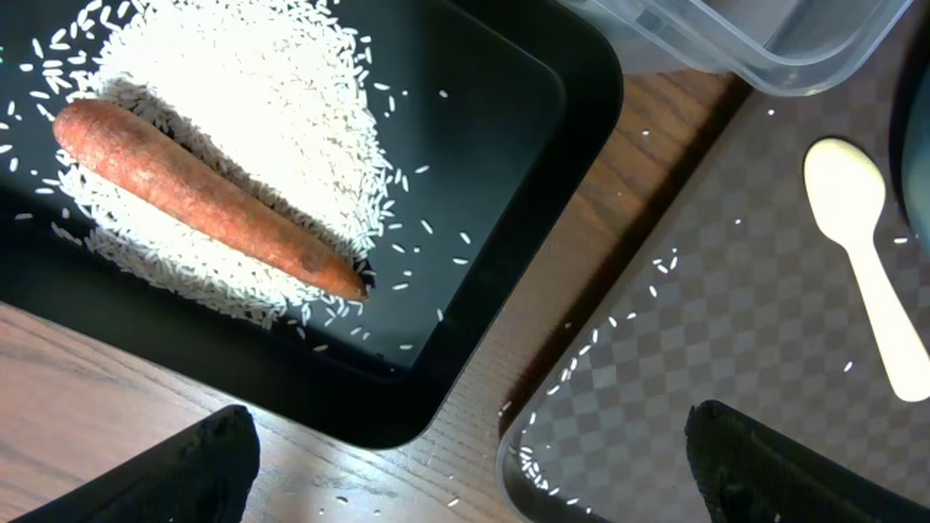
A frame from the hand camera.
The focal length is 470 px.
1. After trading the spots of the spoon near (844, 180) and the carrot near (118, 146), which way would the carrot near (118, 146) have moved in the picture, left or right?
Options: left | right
right
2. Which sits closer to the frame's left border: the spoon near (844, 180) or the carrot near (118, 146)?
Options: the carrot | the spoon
the carrot
